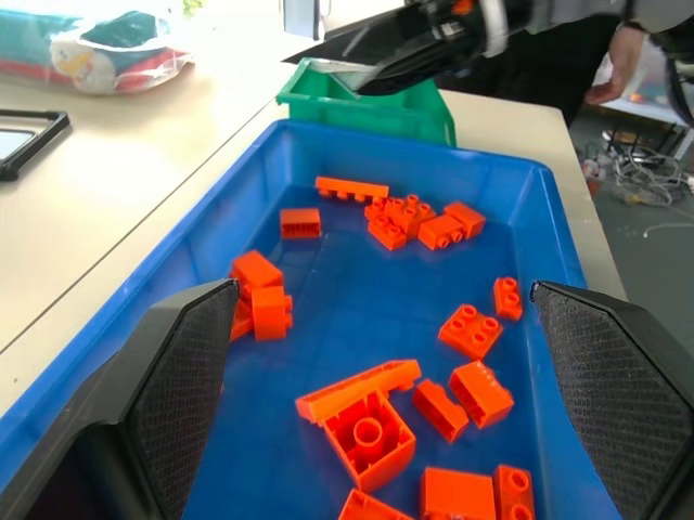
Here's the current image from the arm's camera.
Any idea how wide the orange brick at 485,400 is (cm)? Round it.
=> About 2 cm
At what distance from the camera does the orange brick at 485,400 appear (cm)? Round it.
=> About 22 cm
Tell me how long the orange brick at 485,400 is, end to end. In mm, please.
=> About 32 mm
